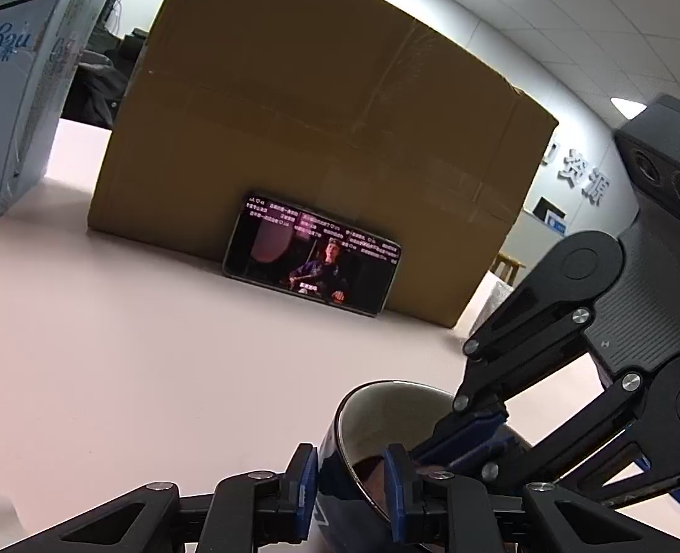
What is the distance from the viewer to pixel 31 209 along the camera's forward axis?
0.39 metres

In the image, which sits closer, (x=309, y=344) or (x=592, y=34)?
(x=309, y=344)

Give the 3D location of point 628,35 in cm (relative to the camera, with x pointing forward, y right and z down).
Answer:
(297.0, 239.7, -217.0)

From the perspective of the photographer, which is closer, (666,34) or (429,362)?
(429,362)

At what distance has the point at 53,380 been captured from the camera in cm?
20.3

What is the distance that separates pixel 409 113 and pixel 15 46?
38.2 cm

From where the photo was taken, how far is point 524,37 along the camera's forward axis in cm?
410.9

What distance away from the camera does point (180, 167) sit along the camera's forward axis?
1.330 feet

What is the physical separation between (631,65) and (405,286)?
444.5cm

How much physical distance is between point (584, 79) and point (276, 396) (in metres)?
5.35

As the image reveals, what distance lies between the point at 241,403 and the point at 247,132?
259mm

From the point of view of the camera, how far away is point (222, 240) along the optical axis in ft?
1.47

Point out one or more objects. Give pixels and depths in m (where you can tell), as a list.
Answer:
- phone (312, 253): 0.457 m
- dark blue bowl (346, 473)
- cardboard box (315, 145): 0.434 m
- pale pink table (74, 318): 0.262 m

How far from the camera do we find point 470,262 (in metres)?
0.54

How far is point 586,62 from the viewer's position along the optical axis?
3.89 meters

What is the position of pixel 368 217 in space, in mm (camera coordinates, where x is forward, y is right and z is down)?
(480, 29, -62)

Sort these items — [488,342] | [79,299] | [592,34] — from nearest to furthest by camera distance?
[488,342], [79,299], [592,34]

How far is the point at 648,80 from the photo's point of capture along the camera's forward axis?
3455 millimetres
